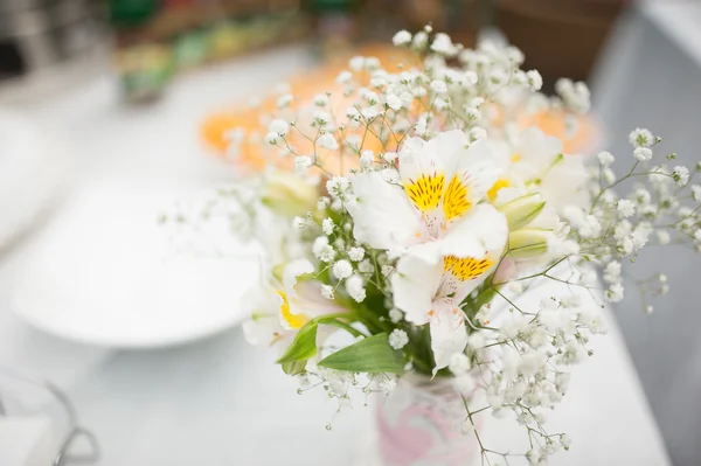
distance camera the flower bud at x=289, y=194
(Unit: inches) 18.1
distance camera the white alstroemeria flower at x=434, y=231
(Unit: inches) 15.2
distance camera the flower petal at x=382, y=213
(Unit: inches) 14.7
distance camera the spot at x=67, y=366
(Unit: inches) 22.6
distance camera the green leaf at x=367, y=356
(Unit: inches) 15.4
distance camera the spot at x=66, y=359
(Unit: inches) 22.8
